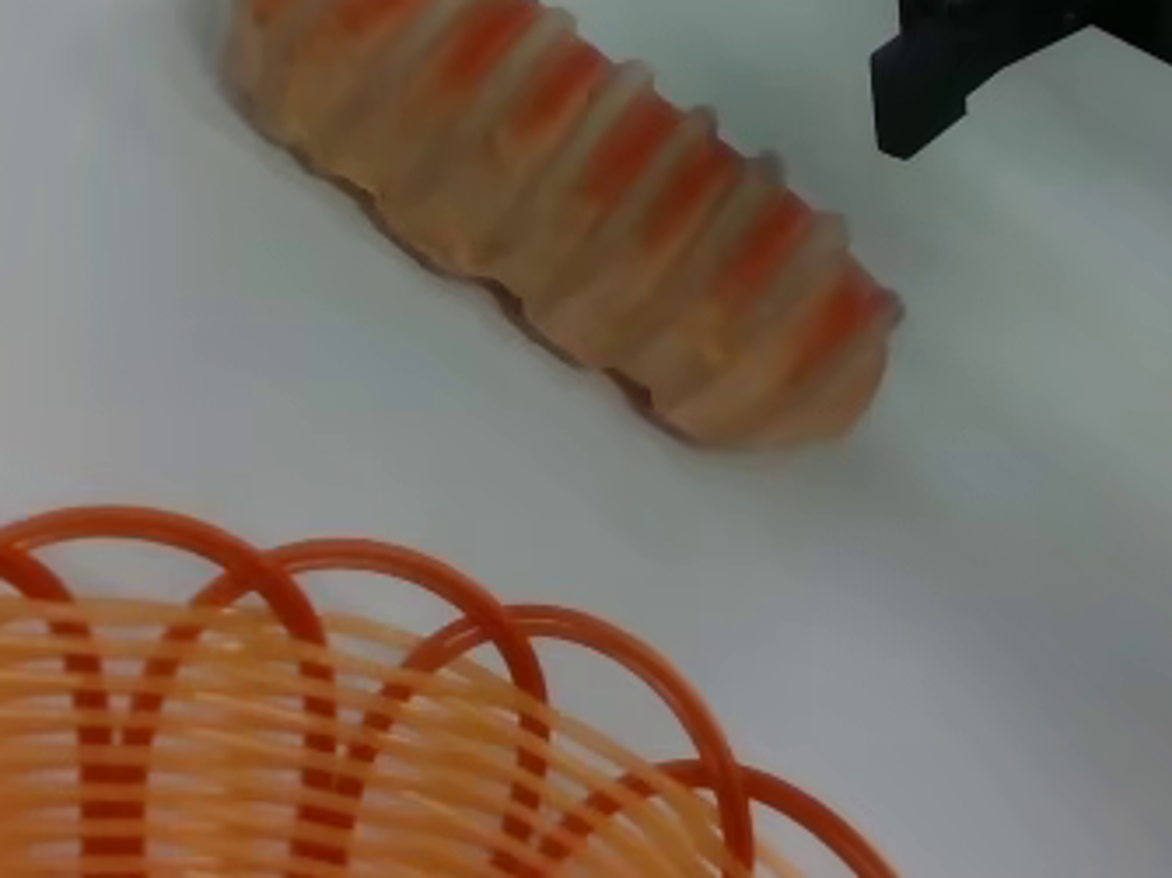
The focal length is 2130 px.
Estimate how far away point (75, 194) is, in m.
0.347
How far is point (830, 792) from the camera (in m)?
0.331
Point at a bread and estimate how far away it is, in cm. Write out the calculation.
Location: (558, 169)
Endpoints: (481, 283), (636, 63)
Apparent size = √((636 − 481)² + (283 − 63)²) = 269 px
Actual size ≈ 4.9 cm
Distance = focal length × actual size / apparent size = 2130 × 4.9 / 269 = 38.8 cm
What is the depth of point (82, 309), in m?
0.328
